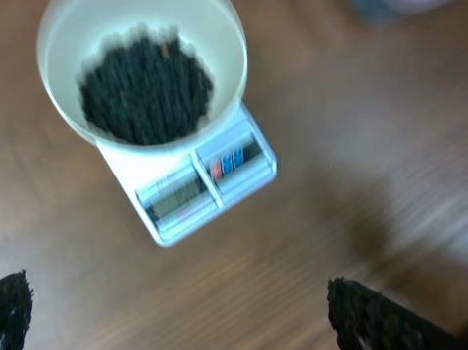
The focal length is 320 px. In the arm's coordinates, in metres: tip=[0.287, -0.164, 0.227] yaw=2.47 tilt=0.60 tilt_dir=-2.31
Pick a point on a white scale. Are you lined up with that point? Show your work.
White scale: pixel (183, 186)
Where the gripper would land if lowered straight down: (174, 243)
Gap right in the picture: about 0.009 m
Gap up in the picture: about 0.058 m
Picture right, in the arm's axes = (cos(yaw), sin(yaw)) = (cos(2.47), sin(2.47)) = (-0.783, 0.622)
Picture up, in the arm's axes = (-sin(yaw), cos(yaw)) = (-0.622, -0.783)
Move = gap right * picture right + gap up * picture up = 0.009 * (-0.783, 0.622) + 0.058 * (-0.622, -0.783) = (-0.043, -0.040) m
Goal = tip + move = (0.287, -0.164) + (-0.043, -0.040) = (0.244, -0.204) m
Distance to move = sqrt((-0.043)^2 + (-0.040)^2) = 0.059 m
Lined up (within 0.02 m)? 0.059 >= 0.02, so no
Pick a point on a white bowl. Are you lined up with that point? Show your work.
White bowl: pixel (81, 23)
Where the gripper would land if lowered straight down: (174, 243)
Gap right in the picture: about -0.086 m
Gap up in the picture: about 0.197 m
Picture right, in the arm's axes = (cos(yaw), sin(yaw)) = (cos(2.47), sin(2.47)) = (-0.783, 0.622)
Picture up, in the arm's axes = (-sin(yaw), cos(yaw)) = (-0.622, -0.783)
Move = gap right * picture right + gap up * picture up = -0.086 * (-0.783, 0.622) + 0.197 * (-0.622, -0.783) = (-0.055, -0.208) m
Goal = tip + move = (0.287, -0.164) + (-0.055, -0.208) = (0.232, -0.372) m
Distance to move = sqrt((-0.055)^2 + (-0.208)^2) = 0.215 m
Lined up (within 0.02 m)? 0.215 >= 0.02, so no
